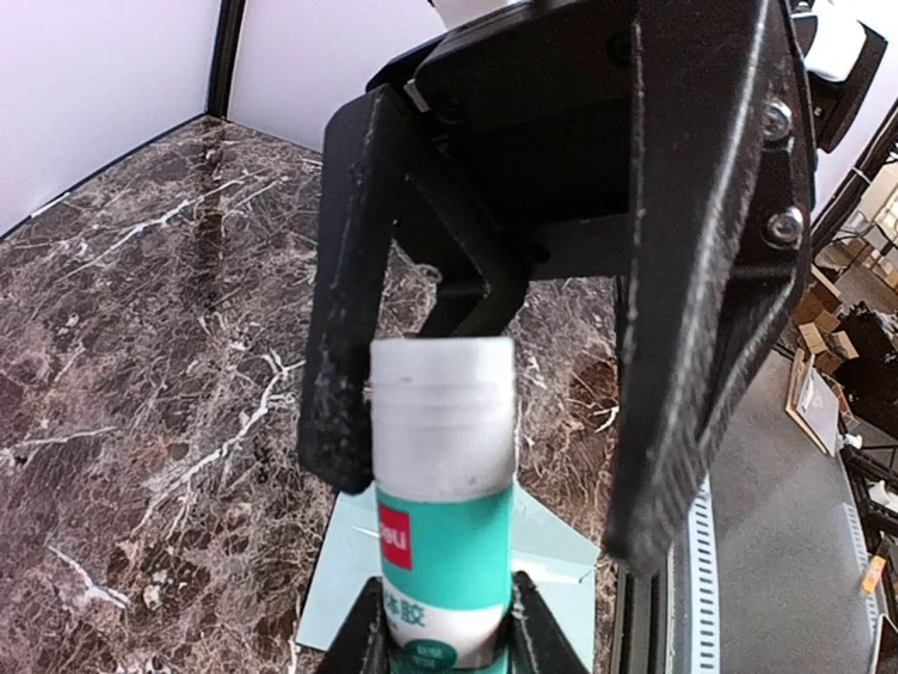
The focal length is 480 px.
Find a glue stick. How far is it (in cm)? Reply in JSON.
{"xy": [441, 392], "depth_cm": 6.9}
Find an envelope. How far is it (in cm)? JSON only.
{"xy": [550, 551], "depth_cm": 35.9}
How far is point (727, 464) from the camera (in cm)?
49.8
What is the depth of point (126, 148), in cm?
56.0
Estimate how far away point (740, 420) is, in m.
0.567
